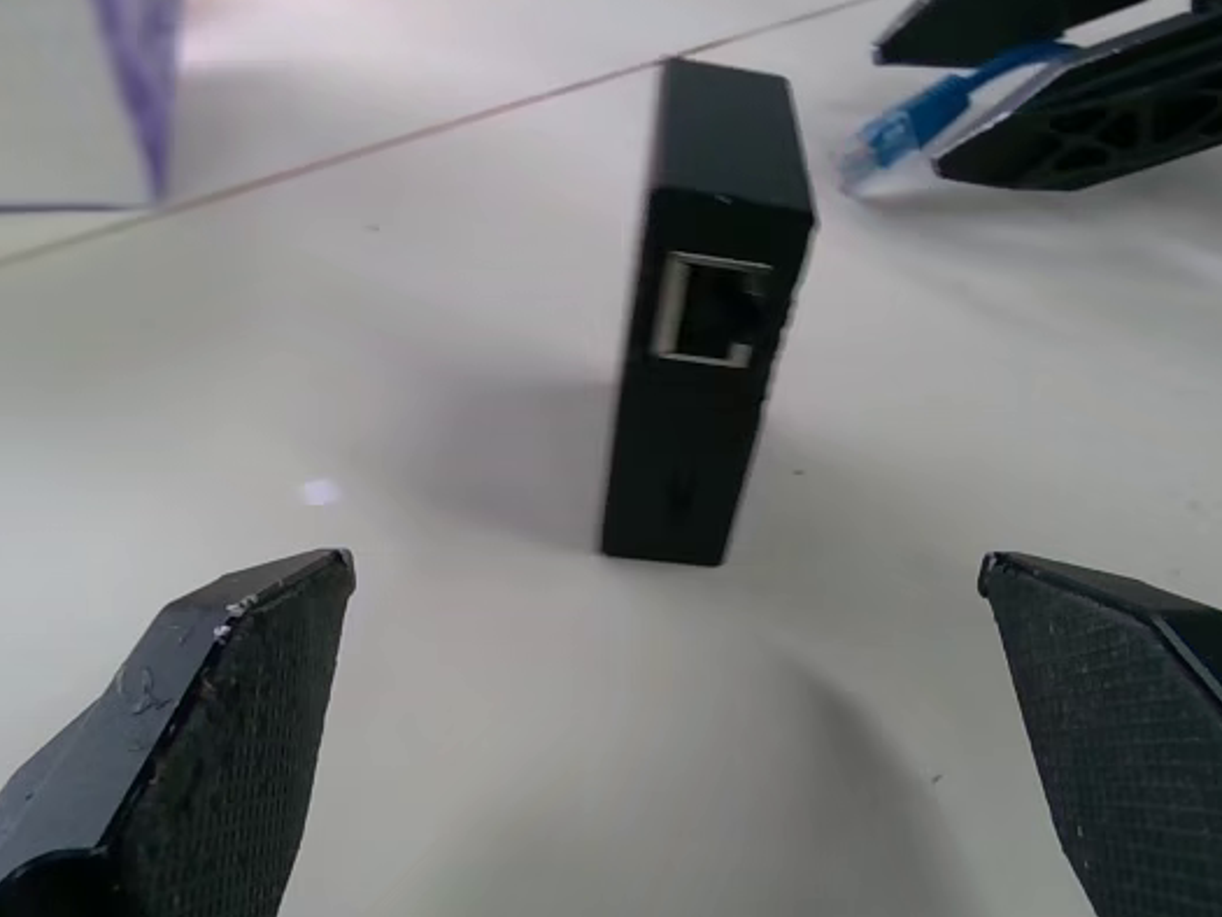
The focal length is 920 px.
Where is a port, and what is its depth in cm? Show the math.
Location: (711, 306)
Edges: (702, 365), (719, 259)
Apparent size = √((719 − 702)² + (365 − 259)²) = 107 px
Physical size ≈ 1.4 cm
Distance = focal length × physical size ÷ apparent size = 920 × 1.4 ÷ 107 = 12.0 cm
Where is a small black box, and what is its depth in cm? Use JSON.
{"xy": [732, 219], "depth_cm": 10.7}
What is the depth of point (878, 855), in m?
0.114
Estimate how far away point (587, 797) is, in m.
0.116
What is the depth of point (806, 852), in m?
0.114
